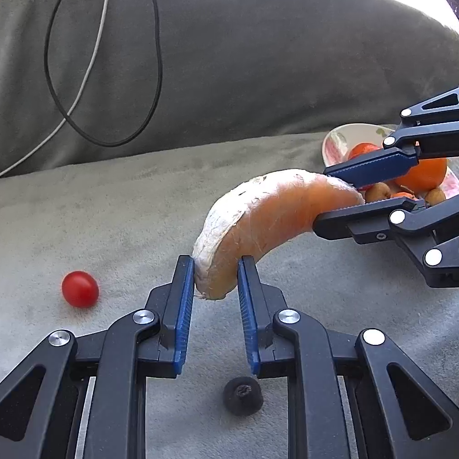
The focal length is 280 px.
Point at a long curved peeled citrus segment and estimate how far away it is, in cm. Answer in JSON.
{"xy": [275, 206], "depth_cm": 12.9}
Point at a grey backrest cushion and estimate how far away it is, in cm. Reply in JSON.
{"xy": [268, 49], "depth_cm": 26.1}
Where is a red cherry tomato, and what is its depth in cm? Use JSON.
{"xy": [79, 288], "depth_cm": 15.4}
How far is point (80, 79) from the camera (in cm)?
22.3
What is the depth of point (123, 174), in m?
0.253
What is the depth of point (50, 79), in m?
0.211
